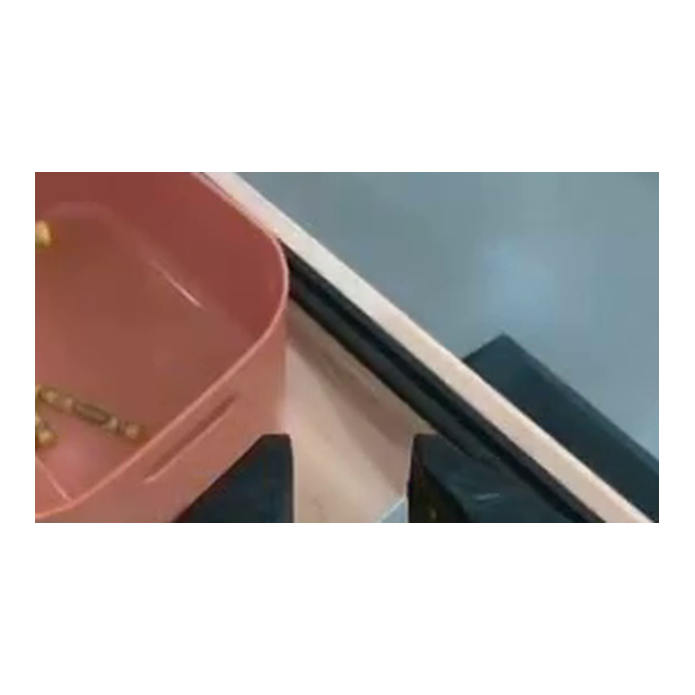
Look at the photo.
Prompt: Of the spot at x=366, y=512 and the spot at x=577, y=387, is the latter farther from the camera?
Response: yes

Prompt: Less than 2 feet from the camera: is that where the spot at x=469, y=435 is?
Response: yes

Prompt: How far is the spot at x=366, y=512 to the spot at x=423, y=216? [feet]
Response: 3.9 feet

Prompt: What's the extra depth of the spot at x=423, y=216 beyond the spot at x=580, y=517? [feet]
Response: 3.8 feet

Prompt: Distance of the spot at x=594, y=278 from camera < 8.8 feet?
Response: yes

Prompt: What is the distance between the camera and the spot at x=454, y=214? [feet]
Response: 5.1 feet

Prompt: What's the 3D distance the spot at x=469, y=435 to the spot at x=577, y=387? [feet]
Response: 3.2 feet

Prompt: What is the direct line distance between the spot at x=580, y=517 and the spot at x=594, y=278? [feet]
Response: 3.7 feet

